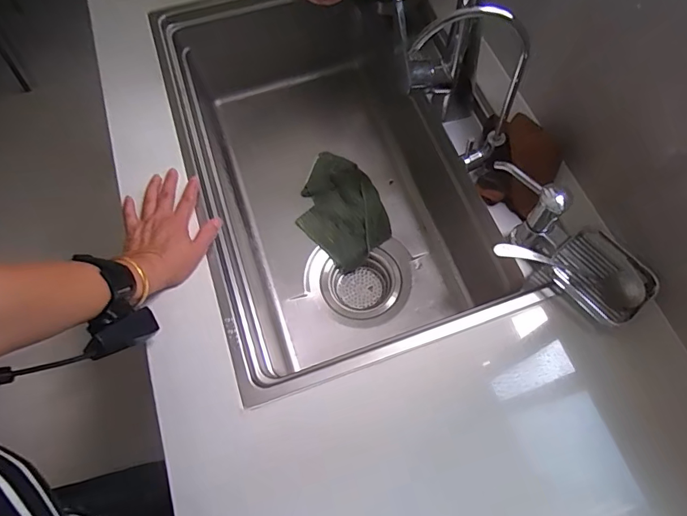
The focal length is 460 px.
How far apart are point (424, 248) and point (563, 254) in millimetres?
291

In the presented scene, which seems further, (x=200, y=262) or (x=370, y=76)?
(x=370, y=76)

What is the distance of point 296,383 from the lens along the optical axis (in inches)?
20.95

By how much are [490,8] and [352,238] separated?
46.5cm

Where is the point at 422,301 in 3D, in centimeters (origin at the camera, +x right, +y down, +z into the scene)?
(13.9, 7.5, 78.8)

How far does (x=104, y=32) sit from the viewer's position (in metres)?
0.819

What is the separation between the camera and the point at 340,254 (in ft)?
2.751

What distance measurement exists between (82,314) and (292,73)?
25.89 inches

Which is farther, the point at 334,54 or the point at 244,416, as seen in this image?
the point at 334,54

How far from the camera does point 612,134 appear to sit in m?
0.595

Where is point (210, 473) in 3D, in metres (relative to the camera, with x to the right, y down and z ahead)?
(-0.142, 0.232, 0.499)

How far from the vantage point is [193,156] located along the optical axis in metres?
0.766

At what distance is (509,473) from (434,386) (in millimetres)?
119

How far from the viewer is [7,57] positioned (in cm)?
168.4

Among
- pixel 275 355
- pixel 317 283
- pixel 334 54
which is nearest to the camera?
pixel 275 355

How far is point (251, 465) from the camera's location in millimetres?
505

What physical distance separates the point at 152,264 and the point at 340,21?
0.576 meters

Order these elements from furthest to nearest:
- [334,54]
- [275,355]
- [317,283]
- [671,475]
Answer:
[334,54]
[317,283]
[275,355]
[671,475]

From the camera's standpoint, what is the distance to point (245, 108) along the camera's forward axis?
94.5 cm

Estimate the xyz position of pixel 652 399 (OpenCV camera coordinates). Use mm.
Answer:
(379, 173, 536)

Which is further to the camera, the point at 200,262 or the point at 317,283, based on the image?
the point at 317,283

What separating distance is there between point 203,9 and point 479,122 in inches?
19.84

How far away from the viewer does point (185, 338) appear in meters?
0.552
